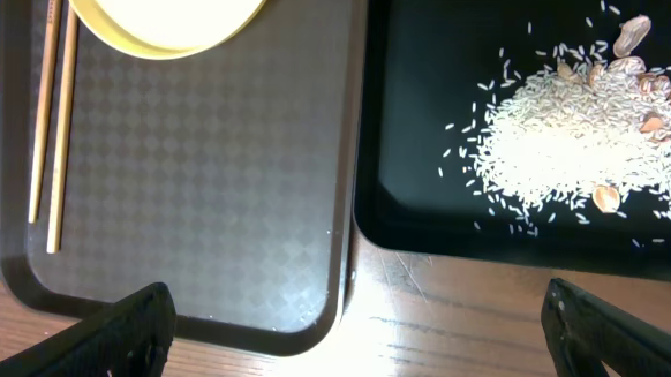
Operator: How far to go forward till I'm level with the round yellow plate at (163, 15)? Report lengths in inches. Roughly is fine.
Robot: 9
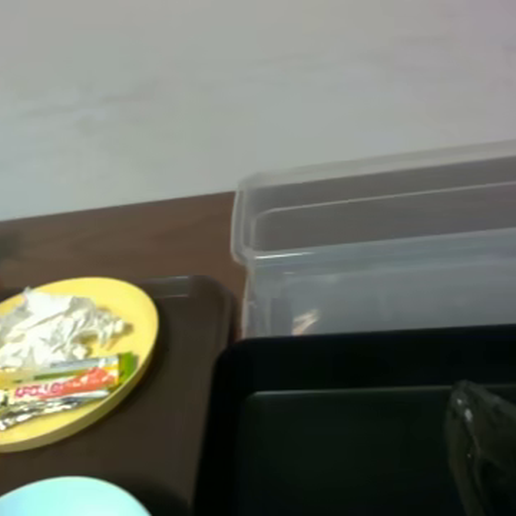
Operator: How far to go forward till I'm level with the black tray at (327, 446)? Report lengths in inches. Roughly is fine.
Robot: 5
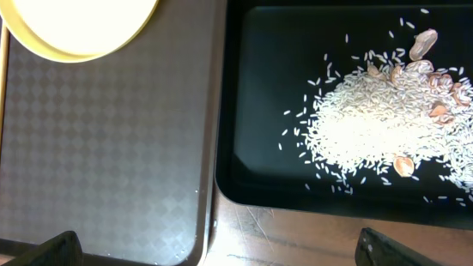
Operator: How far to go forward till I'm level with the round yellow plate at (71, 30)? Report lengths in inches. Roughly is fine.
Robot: 9
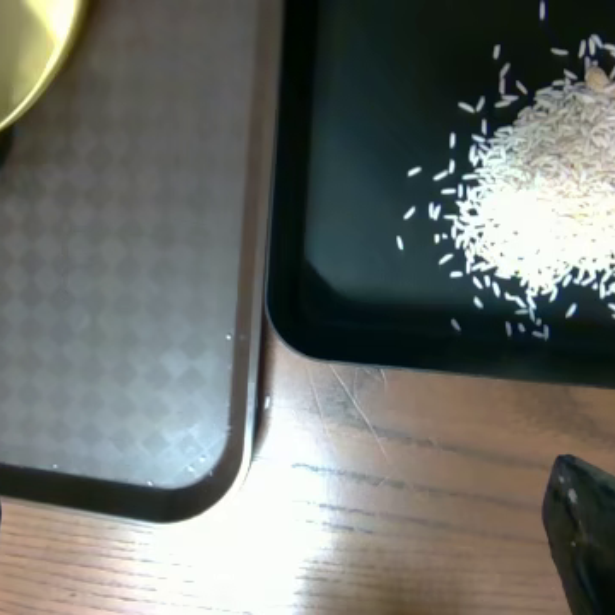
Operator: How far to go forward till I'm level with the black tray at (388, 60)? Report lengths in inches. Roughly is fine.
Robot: 8
